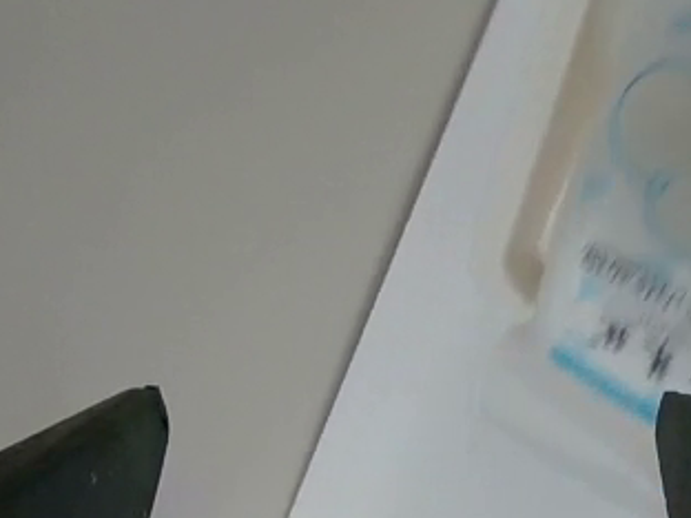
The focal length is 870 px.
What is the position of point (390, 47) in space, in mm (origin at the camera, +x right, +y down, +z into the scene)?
(31, -137, 572)

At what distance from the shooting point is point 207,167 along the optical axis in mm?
546

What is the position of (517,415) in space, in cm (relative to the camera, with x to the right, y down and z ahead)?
(12.3, 11.2, 60.9)

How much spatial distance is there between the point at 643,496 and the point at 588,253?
1.255 feet

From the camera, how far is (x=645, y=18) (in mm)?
178

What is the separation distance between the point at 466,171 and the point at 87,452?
0.532 m

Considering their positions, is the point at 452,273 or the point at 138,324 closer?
the point at 138,324

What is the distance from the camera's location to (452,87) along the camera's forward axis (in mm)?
628

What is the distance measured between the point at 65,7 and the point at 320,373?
40.7cm

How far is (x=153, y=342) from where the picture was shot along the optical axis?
2.009ft

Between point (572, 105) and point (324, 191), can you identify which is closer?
point (572, 105)

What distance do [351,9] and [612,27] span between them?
1.193ft

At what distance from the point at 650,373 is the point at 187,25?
1.165 ft

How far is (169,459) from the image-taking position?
70.7 cm

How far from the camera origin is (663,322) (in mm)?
186

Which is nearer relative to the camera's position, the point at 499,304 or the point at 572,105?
the point at 572,105

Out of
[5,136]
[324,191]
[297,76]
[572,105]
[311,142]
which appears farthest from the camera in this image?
[324,191]

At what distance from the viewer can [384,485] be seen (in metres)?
0.746

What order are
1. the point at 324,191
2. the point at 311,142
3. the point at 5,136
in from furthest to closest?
the point at 324,191, the point at 311,142, the point at 5,136

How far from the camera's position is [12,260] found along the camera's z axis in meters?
0.506

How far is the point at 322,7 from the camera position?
520 mm

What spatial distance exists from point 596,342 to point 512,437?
42.9 centimetres

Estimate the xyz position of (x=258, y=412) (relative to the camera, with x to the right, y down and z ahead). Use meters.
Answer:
(-0.072, 0.130, 0.740)
